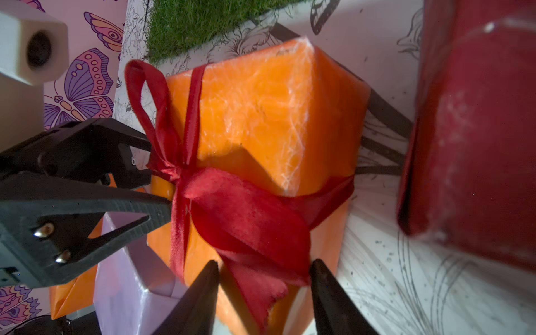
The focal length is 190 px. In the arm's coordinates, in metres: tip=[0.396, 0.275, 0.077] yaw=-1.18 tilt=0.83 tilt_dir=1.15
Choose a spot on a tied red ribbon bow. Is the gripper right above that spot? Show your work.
Tied red ribbon bow: at (255, 226)
Spot straight below the gripper: (264, 271)
Error right in the image ≈ 0.013 m, ignoring height (the point only appears left of the landing spot because of the viewpoint)
Error up in the image ≈ 0.026 m
Image right, in the arm's axes = (cos(yaw), sin(yaw)) = (cos(-1.18), sin(-1.18)) = (0.381, -0.925)
Image up, in the arm's axes = (-sin(yaw), cos(yaw)) = (0.925, 0.381)
Move = error right × image right + error up × image up = 0.013 × (0.381, -0.925) + 0.026 × (0.925, 0.381) = (0.029, -0.002) m
Target = tip + move = (0.396, 0.275) + (0.029, -0.002) = (0.425, 0.273) m
Distance to move = √(0.029² + (-0.002)²) = 0.029 m
Lined up (within 0.02 m)? 0.029 ≥ 0.02, so no
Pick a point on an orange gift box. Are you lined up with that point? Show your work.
Orange gift box: at (283, 105)
Spot straight below the gripper: (264, 271)
Error right in the image ≈ 0.024 m
Error up in the image ≈ 0.070 m
Image right, in the arm's axes = (cos(yaw), sin(yaw)) = (cos(-1.18), sin(-1.18)) = (0.381, -0.925)
Image up, in the arm's axes = (-sin(yaw), cos(yaw)) = (0.925, 0.381)
Move = error right × image right + error up × image up = 0.024 × (0.381, -0.925) + 0.070 × (0.925, 0.381) = (0.074, 0.004) m
Target = tip + move = (0.396, 0.275) + (0.074, 0.004) = (0.470, 0.279) m
Distance to move = √(0.074² + 0.004²) = 0.074 m
Lined up (within 0.02 m)? 0.074 ≥ 0.02, so no
